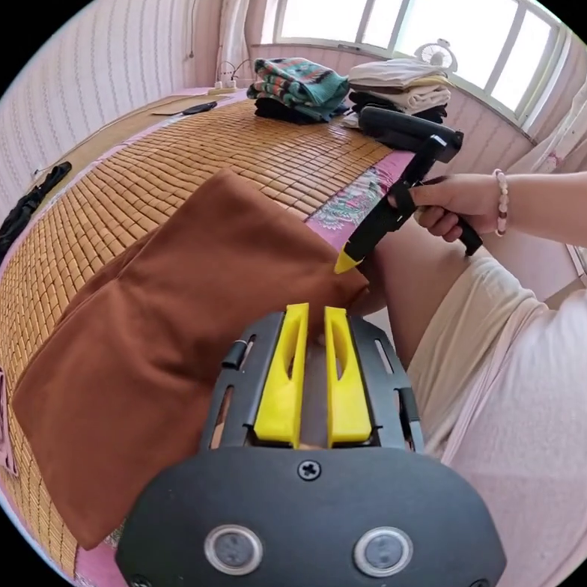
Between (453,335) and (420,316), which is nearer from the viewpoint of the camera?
(453,335)

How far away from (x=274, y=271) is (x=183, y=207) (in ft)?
0.617

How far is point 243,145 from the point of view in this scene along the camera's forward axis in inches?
22.06

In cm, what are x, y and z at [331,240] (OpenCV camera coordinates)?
(6.8, -9.7, 37.6)

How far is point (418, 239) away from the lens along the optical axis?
0.935 feet

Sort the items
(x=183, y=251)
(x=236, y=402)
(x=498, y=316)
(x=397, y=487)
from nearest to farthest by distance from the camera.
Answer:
1. (x=397, y=487)
2. (x=236, y=402)
3. (x=498, y=316)
4. (x=183, y=251)

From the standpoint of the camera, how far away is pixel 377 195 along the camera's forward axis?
0.478 m

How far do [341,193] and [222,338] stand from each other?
1.332 feet

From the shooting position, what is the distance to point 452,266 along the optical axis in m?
0.230

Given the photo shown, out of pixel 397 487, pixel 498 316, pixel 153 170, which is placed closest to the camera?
pixel 397 487

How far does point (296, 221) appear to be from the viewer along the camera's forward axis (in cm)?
31.2

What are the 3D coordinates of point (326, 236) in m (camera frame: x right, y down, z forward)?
(0.060, -0.104, 0.377)

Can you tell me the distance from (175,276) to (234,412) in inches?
10.08

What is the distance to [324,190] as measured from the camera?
0.443 m

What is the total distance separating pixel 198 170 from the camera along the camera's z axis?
48.9 centimetres

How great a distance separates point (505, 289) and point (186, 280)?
0.403 metres

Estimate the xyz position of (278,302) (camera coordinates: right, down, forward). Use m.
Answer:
(-0.018, 0.011, 0.262)

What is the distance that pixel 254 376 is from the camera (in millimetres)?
77

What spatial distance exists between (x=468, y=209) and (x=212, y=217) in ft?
1.112

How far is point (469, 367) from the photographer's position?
14.8cm

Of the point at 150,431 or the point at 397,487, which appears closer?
the point at 397,487

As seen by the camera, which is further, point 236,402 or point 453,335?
point 453,335

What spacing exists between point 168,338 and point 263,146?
59.8 cm
